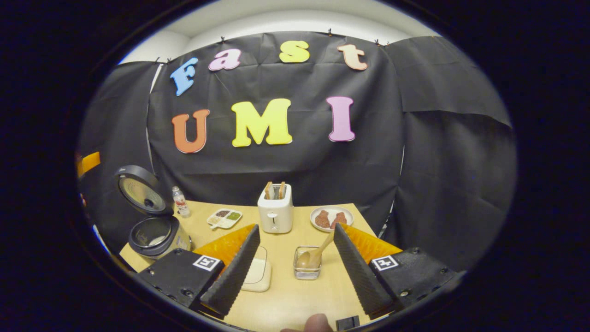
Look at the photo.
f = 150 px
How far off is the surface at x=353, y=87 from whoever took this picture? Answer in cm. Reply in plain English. Its depth is about 72.3cm.
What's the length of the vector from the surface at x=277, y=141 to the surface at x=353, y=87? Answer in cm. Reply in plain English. 60.2cm
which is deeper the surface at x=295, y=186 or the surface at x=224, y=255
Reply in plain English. The farther one is the surface at x=295, y=186.
